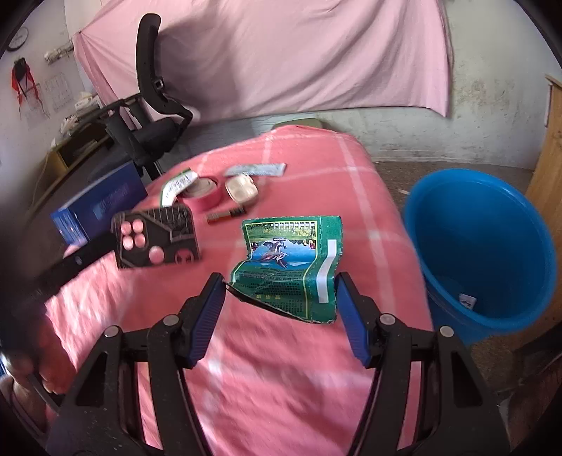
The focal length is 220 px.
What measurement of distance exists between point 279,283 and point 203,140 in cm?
121.2

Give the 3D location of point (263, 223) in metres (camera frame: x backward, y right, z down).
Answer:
(-0.137, -0.008, 0.000)

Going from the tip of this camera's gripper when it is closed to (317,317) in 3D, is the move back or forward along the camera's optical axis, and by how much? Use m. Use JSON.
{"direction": "back", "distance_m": 0.021}

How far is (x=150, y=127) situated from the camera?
779 millimetres

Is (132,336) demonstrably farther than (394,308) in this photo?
No

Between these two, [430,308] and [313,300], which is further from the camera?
[430,308]

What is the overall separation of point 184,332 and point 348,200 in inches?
6.54

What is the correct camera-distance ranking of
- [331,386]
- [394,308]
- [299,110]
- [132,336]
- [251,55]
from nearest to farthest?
[132,336], [331,386], [394,308], [251,55], [299,110]

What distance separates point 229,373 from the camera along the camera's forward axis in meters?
0.103

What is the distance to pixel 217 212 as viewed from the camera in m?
0.217

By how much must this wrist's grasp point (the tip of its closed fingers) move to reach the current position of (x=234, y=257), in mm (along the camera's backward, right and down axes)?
(-36, -35, -10)

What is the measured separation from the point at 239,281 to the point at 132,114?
4.213 feet

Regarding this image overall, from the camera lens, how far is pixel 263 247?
0.448 ft

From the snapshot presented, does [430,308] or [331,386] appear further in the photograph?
[430,308]

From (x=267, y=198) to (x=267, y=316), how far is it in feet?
0.416

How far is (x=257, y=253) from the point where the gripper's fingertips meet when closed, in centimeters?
2.4

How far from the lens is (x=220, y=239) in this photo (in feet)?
0.614

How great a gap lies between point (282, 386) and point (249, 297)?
0.056m

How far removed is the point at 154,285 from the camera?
162mm

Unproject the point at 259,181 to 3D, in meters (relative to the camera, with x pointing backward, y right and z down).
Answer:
(-0.251, -0.021, -0.050)

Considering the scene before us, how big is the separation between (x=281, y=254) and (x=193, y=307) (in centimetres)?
6.4

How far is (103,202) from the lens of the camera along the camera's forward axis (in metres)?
0.247

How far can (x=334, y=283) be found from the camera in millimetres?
111

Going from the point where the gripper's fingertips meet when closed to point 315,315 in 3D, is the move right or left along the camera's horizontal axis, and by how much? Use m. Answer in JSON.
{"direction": "right", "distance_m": 0.020}

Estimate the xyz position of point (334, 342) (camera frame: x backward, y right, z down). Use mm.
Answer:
(-106, 33, 68)

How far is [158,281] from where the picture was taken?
6.46 inches

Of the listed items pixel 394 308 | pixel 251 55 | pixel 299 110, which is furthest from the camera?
pixel 299 110
